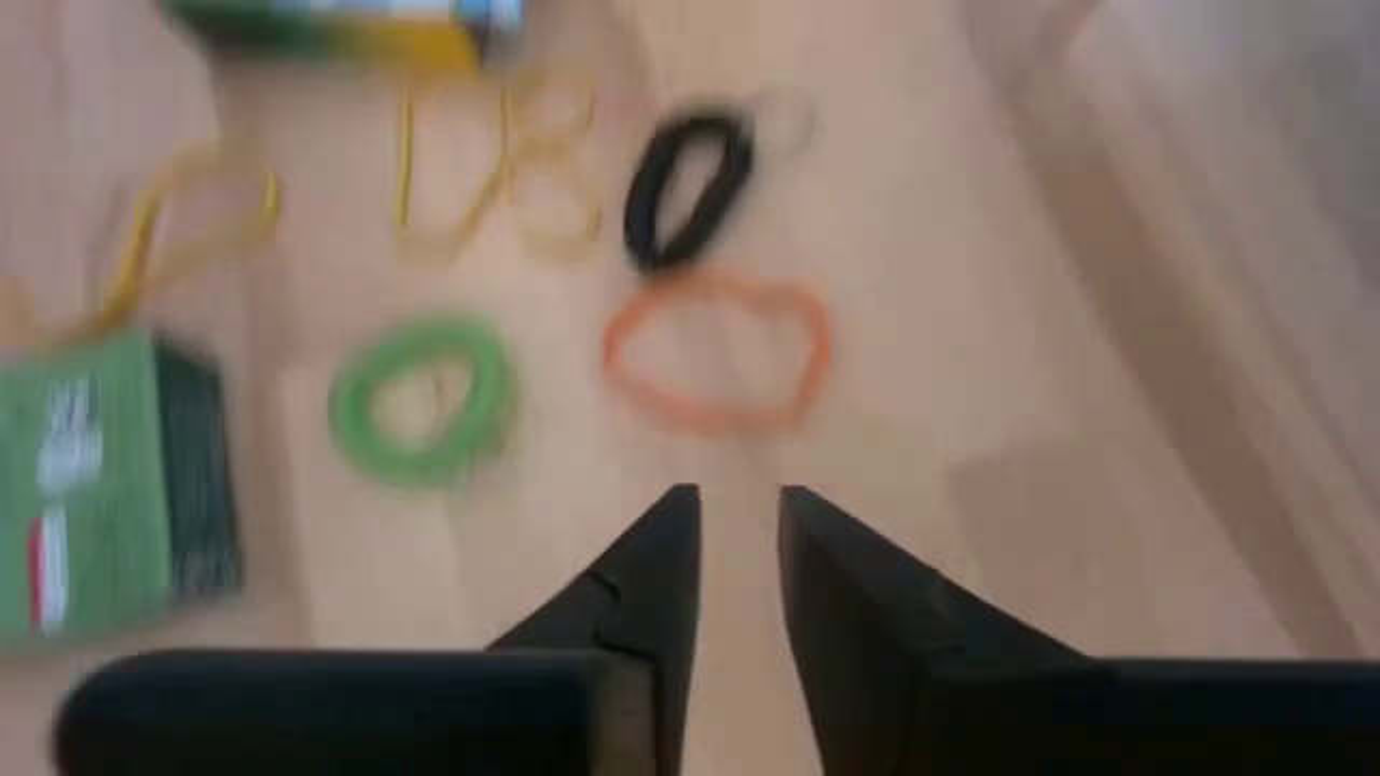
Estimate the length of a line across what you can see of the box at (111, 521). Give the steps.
True size ≈ 7.3 cm
Endpoints: (92, 345), (123, 628)
Apparent size = √((123 - 92)² + (628 - 345)²) = 285 px
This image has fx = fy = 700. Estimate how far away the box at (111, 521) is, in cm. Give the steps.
Distance = focal length · true size / apparent size = 700 · 7.3 / 285 = 17.9 cm
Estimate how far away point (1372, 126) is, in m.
0.229
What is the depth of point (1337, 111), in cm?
23.0
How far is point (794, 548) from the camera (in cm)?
9.8
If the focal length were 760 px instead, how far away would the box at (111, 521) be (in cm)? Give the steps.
Distance = focal length · true size / apparent size = 760 · 7.3 / 285 = 19.5 cm
